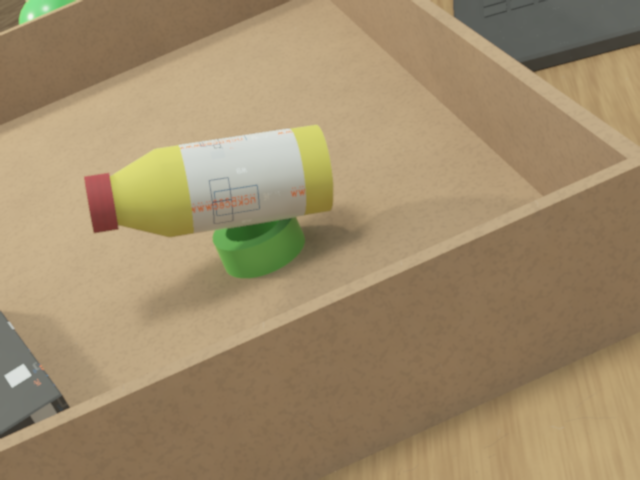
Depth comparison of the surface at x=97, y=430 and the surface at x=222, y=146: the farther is the surface at x=222, y=146.
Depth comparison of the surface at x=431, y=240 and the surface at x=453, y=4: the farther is the surface at x=453, y=4.
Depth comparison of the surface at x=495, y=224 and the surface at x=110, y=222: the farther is the surface at x=110, y=222.
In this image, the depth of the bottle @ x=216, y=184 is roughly 537 mm.
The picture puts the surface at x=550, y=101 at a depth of 471 mm.
